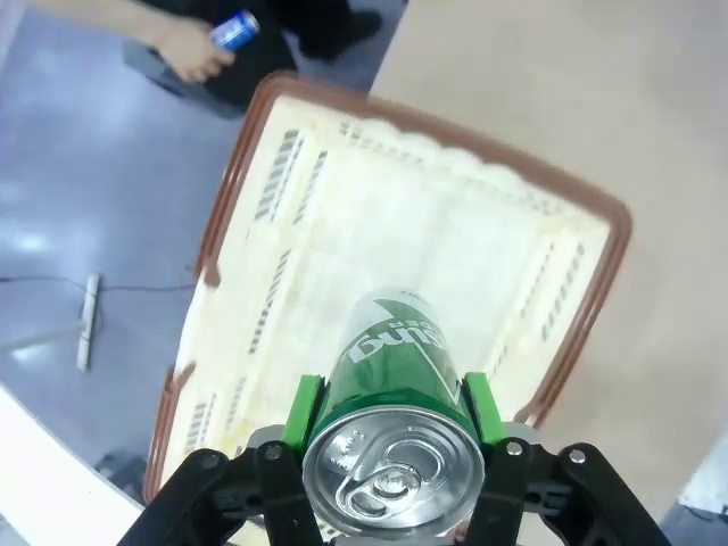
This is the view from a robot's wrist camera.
Prompt: How far is the spot at pixel (x=405, y=403) away from the spot at pixel (x=495, y=490)? Use centimeters.
Response: 3.3

Prompt: How far is the spot at pixel (x=101, y=147) away from the spot at pixel (x=234, y=288)? Use centimeters.
Response: 167.2

Prompt: What distance is there between the spot at pixel (x=125, y=383) and the spot at pixel (x=68, y=92)? Use centimeters.
Response: 142.6

Prompt: Say the depth of the spot at pixel (x=125, y=383). Use centimeters.
Response: 159.9

Prompt: How far off is the spot at pixel (x=101, y=147) from whoever took this picture? Use centimeters.
Response: 149.0

